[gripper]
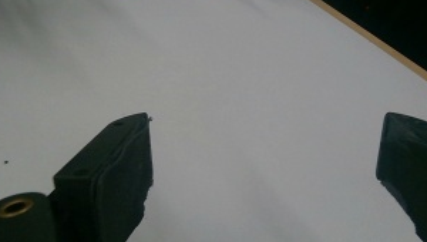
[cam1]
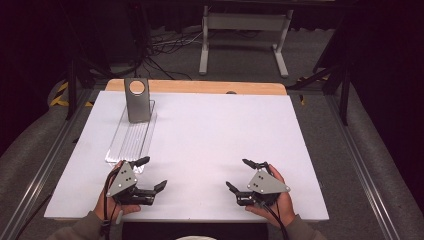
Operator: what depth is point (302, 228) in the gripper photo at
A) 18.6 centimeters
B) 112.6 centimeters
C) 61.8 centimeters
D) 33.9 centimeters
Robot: A) 18.6 centimeters
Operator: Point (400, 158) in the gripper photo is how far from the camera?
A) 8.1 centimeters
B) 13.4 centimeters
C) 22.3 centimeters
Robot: A) 8.1 centimeters
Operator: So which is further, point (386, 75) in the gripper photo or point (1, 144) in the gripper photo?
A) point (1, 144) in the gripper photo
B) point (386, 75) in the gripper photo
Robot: B) point (386, 75) in the gripper photo
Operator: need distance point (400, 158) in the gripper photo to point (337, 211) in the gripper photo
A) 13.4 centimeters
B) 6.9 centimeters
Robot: A) 13.4 centimeters
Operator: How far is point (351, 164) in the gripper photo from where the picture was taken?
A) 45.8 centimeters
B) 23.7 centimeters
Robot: B) 23.7 centimeters
